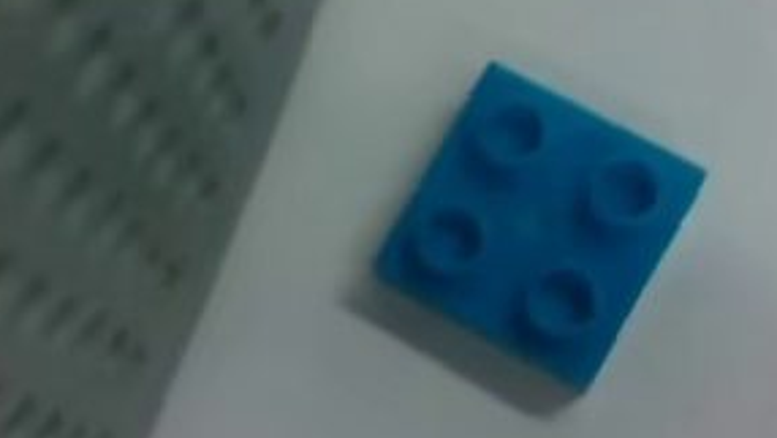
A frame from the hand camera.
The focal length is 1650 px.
- Pulling the blue block near column 541, row 229 toward the side edge of the photo it's farthest from: right or left?
A: left
B: right
- A
- Which side edge of the frame is the blue block near column 541, row 229 closest to: left or right?
A: right
B: left
- A
